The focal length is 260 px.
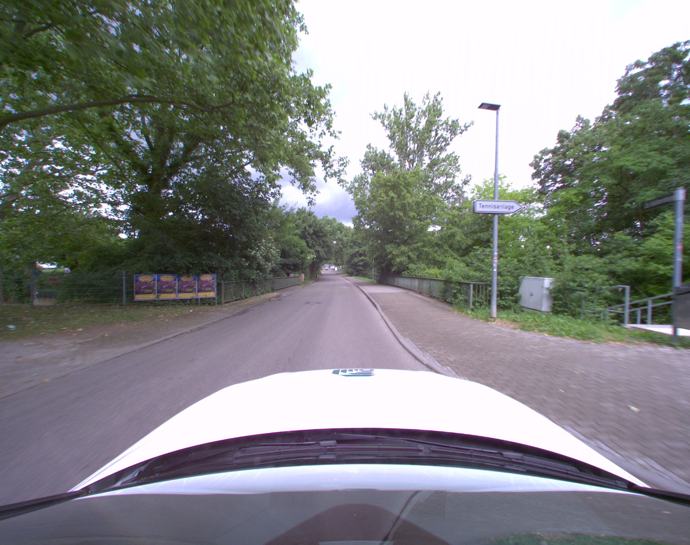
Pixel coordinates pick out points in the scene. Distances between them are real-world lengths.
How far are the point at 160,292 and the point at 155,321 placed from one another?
10.6 feet

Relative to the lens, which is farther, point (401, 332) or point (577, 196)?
point (577, 196)

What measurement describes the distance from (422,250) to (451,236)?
109 inches

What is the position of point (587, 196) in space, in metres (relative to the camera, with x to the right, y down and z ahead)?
(14.59, -4.54, 15.86)

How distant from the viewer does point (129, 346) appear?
5.50 meters

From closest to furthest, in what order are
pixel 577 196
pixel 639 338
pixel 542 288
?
pixel 639 338 < pixel 542 288 < pixel 577 196

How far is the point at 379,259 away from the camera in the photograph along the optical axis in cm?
2561

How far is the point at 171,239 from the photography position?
36.2 ft

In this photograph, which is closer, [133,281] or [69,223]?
[133,281]

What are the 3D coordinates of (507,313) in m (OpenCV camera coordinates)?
(4.72, 1.25, 7.75)

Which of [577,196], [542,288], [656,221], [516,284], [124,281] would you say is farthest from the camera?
[577,196]

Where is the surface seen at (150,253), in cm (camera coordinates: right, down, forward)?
(-856, -73, 1105)

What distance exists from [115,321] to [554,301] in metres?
12.9

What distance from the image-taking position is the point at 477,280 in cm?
941

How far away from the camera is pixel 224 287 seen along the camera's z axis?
11.5m

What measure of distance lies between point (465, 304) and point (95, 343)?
34.1 feet

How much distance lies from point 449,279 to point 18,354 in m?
12.2

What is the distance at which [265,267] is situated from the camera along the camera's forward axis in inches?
578

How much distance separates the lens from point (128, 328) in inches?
274

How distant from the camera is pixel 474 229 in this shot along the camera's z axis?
1150 inches

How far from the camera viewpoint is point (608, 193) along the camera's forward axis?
1737 centimetres

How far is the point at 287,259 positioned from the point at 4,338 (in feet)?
72.9

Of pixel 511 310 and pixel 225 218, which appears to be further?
pixel 225 218
